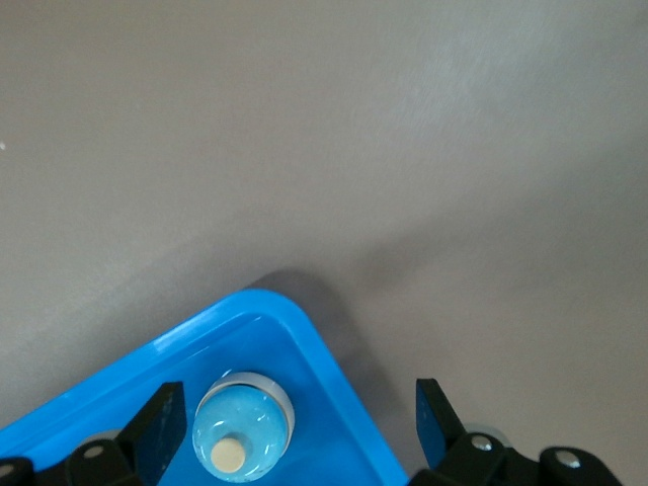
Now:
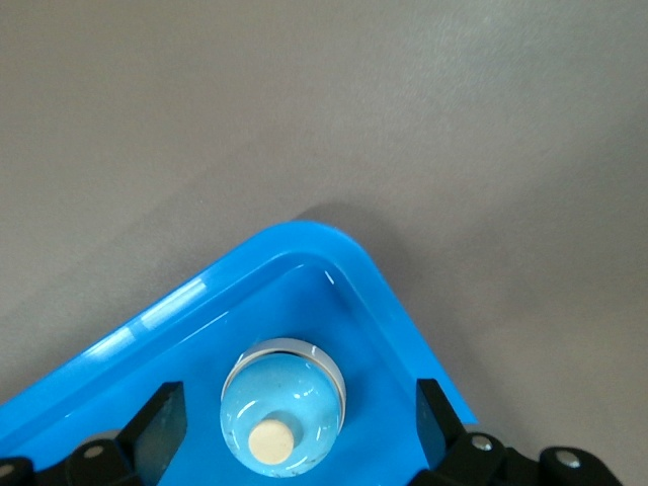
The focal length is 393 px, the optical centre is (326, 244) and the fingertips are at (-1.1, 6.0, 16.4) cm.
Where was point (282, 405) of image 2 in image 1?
[239, 427]
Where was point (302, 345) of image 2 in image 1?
[261, 379]
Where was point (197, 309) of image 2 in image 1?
[180, 349]
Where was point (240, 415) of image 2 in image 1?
[207, 432]
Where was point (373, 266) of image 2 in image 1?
[313, 330]
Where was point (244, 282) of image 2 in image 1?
[216, 331]
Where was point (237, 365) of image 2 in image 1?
[209, 391]
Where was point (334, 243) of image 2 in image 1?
[283, 308]
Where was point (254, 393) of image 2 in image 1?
[219, 416]
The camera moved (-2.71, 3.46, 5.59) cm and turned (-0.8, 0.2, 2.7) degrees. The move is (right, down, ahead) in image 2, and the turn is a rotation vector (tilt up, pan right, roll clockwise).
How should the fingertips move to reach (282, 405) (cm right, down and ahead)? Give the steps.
In image 1: (239, 427)
Lens distortion: small
Without the rotation = (239, 427) rotated by (0.8, -0.2, -2.7) degrees = (247, 424)
Shift in x = 247 - 282 = -35 px
Pixels from centre = 247 - 326 = -79 px
Depth = (focal length × move right - pixels from centre × move ahead) / shift = (393 × (-2.71) - (-79) × 5.59) / (-35) = (-1065.03 - (-441.61)) / (-35) = -623.42 / (-35) = 17.8 cm
Right of the camera = (x - centre x) × depth / focal length = (282 - 326) × 17.8 / 393 = -2.0 cm
Down from the camera = (y - centre y) × depth / focal length = (405 - 244) × 17.8 / 393 = 7.3 cm
From the fingertips = (right, down, depth) - fingertips = (-2.0, 7.3, 17.8) - (-1.1, 6.0, 16.4) = (-0.9, 1.3, 1.4) cm
Between the fingers? maybe
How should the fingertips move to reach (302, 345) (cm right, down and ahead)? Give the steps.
In image 1: (261, 379)
Lens distortion: small
Without the rotation = (261, 379) rotated by (0.8, -0.2, -2.7) degrees = (266, 376)
Shift in x = 266 - 302 = -36 px
Pixels from centre = 266 - 326 = -60 px
Depth = (focal length × move right - pixels from centre × move ahead) / shift = (393 × (-2.71) - (-60) × 5.59) / (-36) = (-1065.03 - (-335.4)) / (-36) = -729.63 / (-36) = 20.3 cm
Right of the camera = (x - centre x) × depth / focal length = (302 - 326) × 20.3 / 393 = -1.2 cm
Down from the camera = (y - centre y) × depth / focal length = (345 - 244) × 20.3 / 393 = 5.2 cm
From the fingertips = (right, down, depth) - fingertips = (-1.2, 5.2, 20.3) - (-1.1, 6.0, 16.4) = (-0.1, -0.8, 3.9) cm
Between the fingers? no
